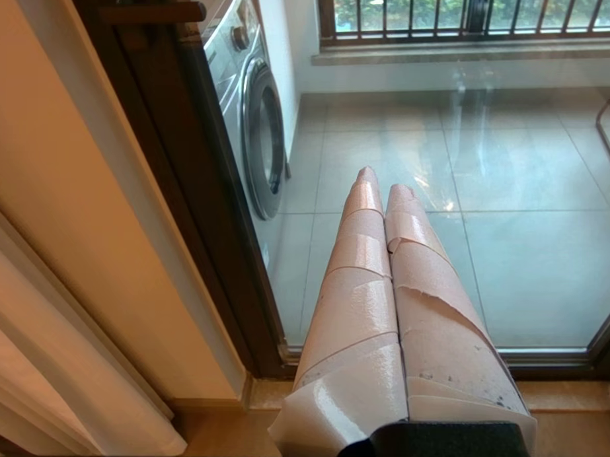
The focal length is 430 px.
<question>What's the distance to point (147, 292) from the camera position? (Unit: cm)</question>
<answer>80 cm</answer>
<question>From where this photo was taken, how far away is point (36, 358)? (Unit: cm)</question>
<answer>77 cm</answer>
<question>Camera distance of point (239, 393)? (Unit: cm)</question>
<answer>118 cm</answer>
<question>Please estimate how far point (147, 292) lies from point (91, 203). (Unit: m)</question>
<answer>0.22 m</answer>
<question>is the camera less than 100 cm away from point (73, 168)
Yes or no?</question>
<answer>Yes</answer>
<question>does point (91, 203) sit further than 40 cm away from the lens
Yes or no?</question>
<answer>Yes</answer>
